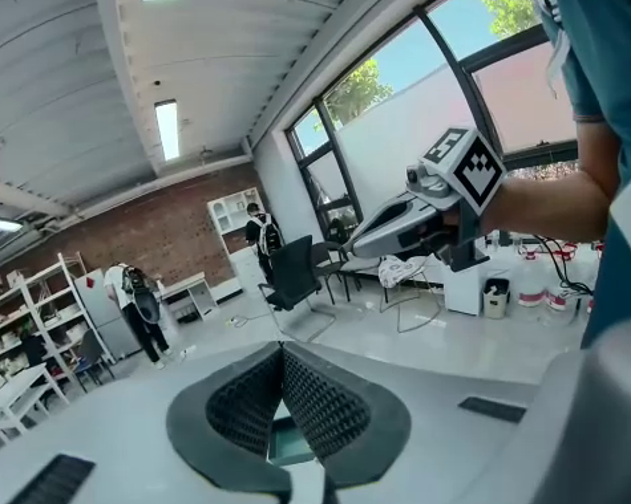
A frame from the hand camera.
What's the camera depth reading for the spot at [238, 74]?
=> 1.82 meters
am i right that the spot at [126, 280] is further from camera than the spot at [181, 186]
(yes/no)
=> no
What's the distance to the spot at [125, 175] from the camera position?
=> 2.57 meters
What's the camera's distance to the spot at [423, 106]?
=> 1.78 meters
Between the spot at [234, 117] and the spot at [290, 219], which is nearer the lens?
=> the spot at [234, 117]
